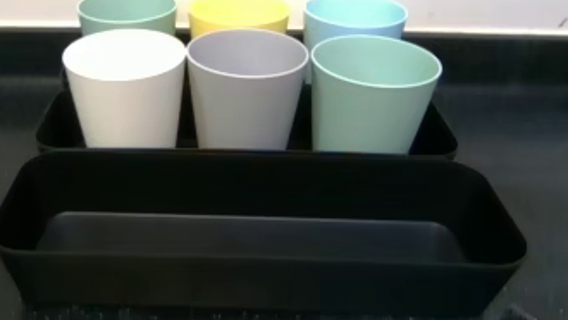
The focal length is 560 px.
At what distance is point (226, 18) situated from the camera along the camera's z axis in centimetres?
41.9

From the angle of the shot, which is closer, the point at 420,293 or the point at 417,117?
the point at 420,293

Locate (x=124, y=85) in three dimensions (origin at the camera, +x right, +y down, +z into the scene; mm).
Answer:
(-93, -44, 316)

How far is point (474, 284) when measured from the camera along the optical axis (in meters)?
0.284

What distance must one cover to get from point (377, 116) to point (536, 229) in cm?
12.7

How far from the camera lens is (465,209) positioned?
33.7cm

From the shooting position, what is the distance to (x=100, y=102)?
32.0 centimetres

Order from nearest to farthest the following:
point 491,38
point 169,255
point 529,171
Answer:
point 169,255, point 529,171, point 491,38

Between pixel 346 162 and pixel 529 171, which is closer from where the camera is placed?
pixel 346 162

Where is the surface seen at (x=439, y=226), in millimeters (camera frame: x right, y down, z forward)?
(91, 39, 350)

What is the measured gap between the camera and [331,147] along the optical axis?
344 mm

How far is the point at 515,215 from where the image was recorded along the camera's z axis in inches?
14.75

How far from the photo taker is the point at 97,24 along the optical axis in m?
0.375

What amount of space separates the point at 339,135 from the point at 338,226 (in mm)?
55

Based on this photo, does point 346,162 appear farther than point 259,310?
Yes

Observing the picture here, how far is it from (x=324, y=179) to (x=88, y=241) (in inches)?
5.63

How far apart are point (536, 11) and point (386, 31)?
171 mm

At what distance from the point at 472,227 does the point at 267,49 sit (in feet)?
0.555

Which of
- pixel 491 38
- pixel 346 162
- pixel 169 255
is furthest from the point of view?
pixel 491 38

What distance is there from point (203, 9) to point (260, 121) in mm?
128

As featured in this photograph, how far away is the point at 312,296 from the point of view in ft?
0.925

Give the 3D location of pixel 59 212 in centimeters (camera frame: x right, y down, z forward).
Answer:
(-13.9, 3.3, 32.9)

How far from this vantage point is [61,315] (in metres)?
0.267
